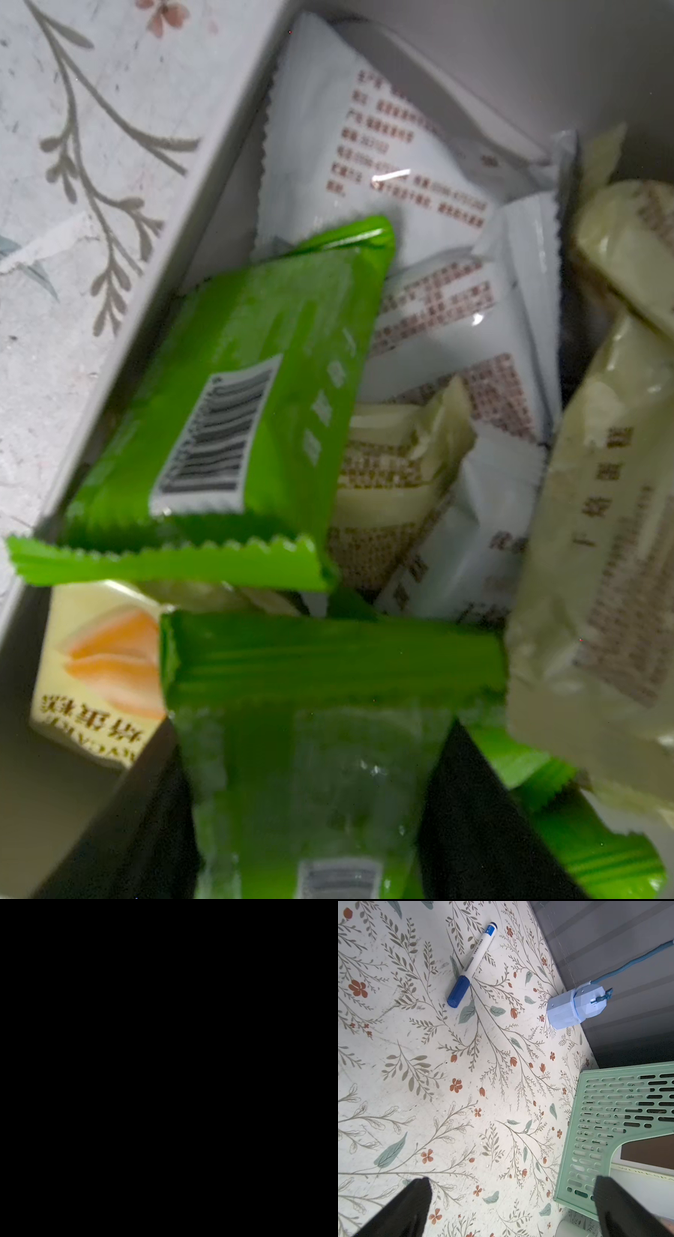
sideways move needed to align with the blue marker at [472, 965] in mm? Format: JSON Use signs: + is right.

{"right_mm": -47}

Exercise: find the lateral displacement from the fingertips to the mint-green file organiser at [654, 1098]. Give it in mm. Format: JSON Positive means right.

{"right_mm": 239}

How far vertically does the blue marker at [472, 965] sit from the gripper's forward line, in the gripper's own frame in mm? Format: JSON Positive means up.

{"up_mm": 93}

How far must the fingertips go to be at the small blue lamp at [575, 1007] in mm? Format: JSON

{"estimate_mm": 322}

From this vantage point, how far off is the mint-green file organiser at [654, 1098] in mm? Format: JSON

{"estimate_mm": 324}

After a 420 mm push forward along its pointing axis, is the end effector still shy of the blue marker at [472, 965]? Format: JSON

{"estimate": false}

